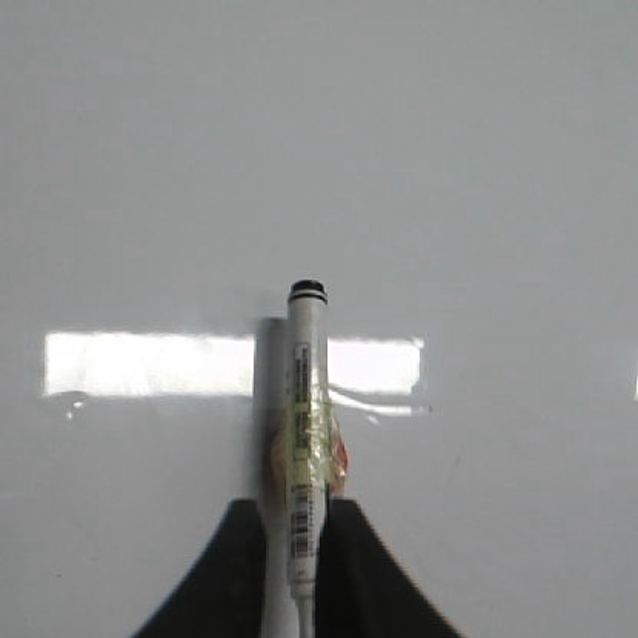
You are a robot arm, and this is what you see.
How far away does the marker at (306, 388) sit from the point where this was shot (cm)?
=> 25.5
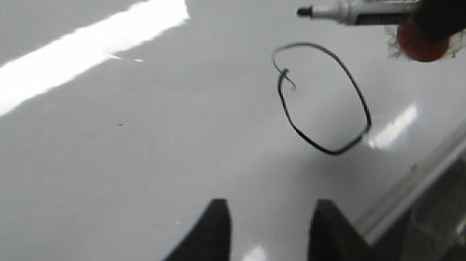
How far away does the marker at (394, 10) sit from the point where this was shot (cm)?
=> 22.9
